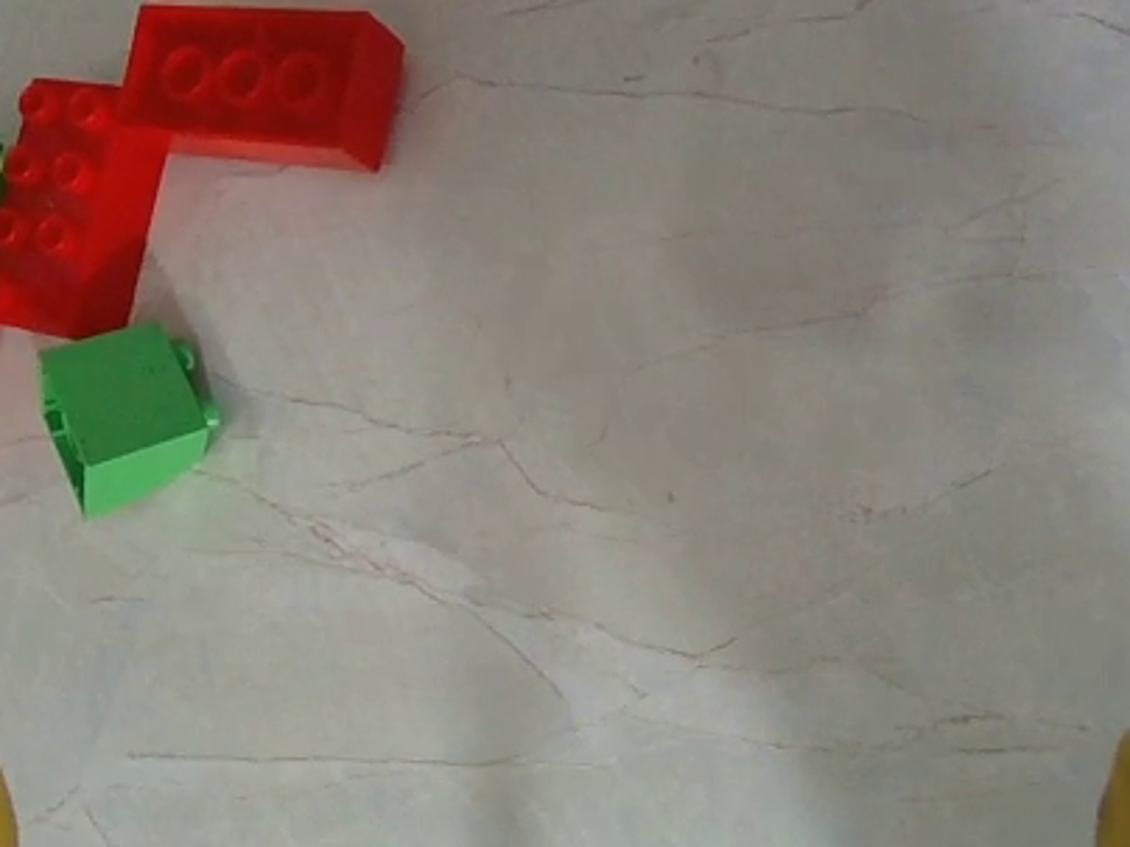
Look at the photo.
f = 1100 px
Which side should I shove the red lego at pixel [264, 82] from, left or right, so it slides out of the frame across the more distant side edge?
Answer:
left
With pixel columns counted from the left edge, is the centre column minus the green lego at pixel [124, 415]'s column positive or negative?
Answer:
positive
In a 1x2 grid whose cells are indexed by increasing x, which cell contains the green lego at pixel [124, 415], column 0 or column 1?
Answer:
column 0
